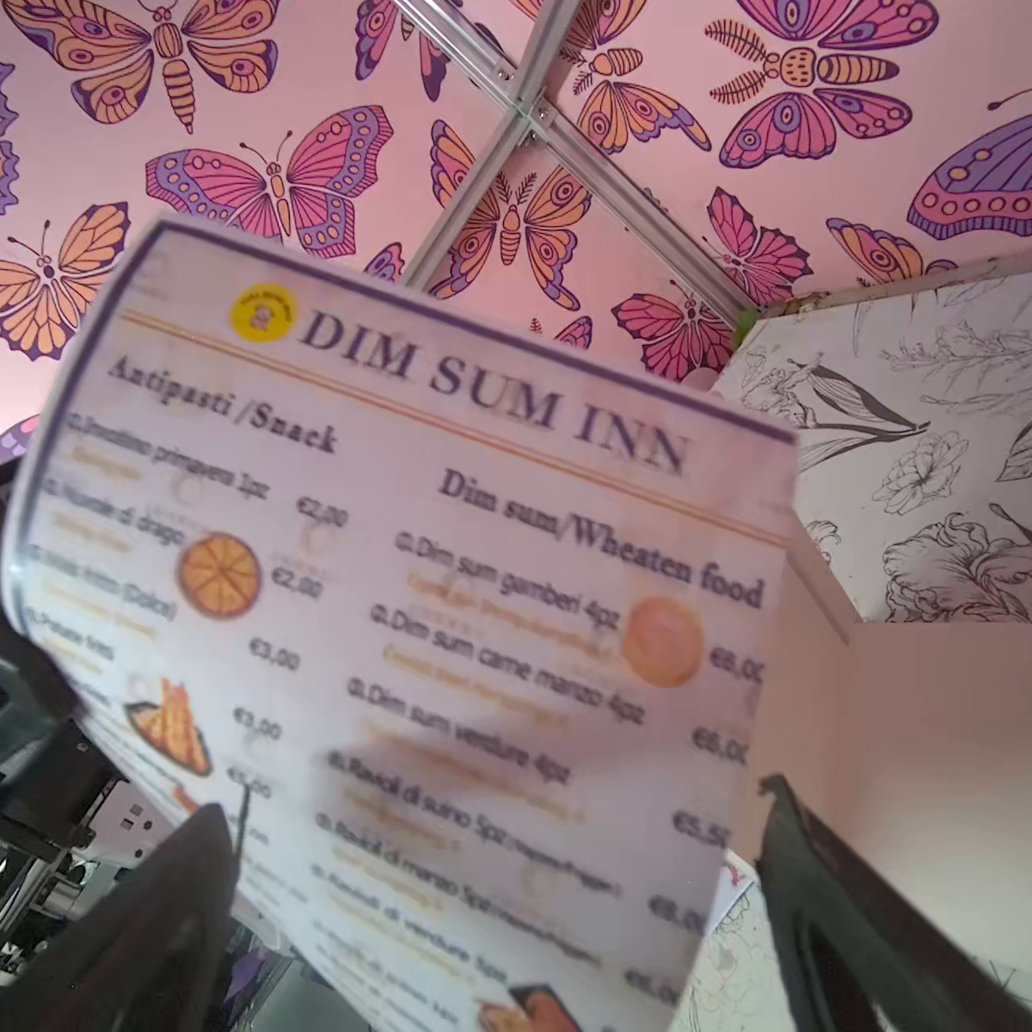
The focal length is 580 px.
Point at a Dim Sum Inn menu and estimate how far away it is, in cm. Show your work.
Pixel: (414, 626)
Edges: (4, 525), (742, 783)
Size in the image = √((742 - 4)² + (783 - 525)²) = 782 px
Physical size ≈ 13.5 cm
Depth = focal length × physical size / size in the image = 580 × 13.5 / 782 = 10.0 cm
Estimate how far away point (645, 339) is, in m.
0.817
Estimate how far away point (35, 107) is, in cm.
66.8
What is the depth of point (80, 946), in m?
0.067
